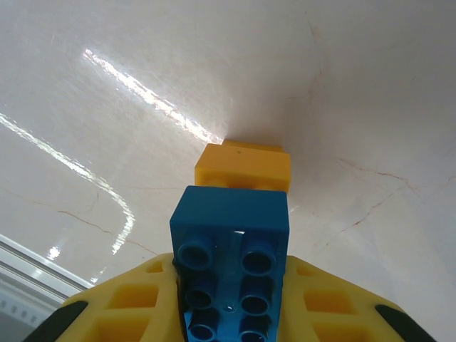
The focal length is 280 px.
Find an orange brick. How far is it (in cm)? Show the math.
Location: (244, 167)
Opposite edges: (197, 161), (290, 169)
Span in the image = √((290 - 197)² + (169 - 161)²) = 93 px
True span ≈ 3.4 cm
Depth = focal length · true span / span in the image = 280 · 3.4 / 93 = 10.2 cm
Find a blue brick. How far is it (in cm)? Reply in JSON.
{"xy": [231, 221], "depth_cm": 7.3}
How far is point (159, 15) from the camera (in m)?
0.12
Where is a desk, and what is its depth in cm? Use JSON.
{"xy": [107, 85], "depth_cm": 14.5}
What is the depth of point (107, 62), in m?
0.14
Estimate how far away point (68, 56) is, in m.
0.14
